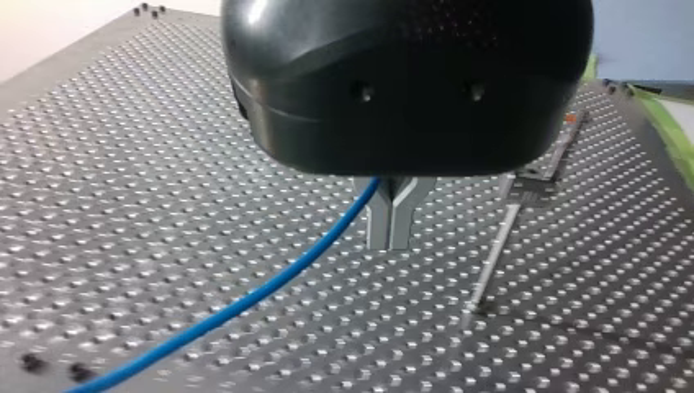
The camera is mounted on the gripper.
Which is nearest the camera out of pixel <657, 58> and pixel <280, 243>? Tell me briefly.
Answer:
pixel <280, 243>
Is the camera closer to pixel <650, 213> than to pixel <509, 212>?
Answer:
No.
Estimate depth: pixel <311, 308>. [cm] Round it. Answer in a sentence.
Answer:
I'd estimate 36 centimeters.
